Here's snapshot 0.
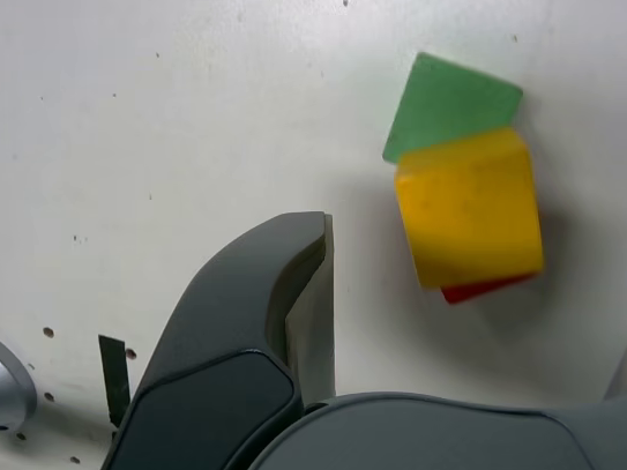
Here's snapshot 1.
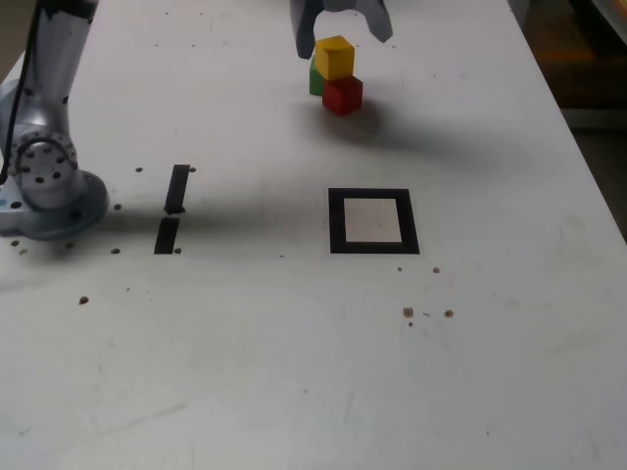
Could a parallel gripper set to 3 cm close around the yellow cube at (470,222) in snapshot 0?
No
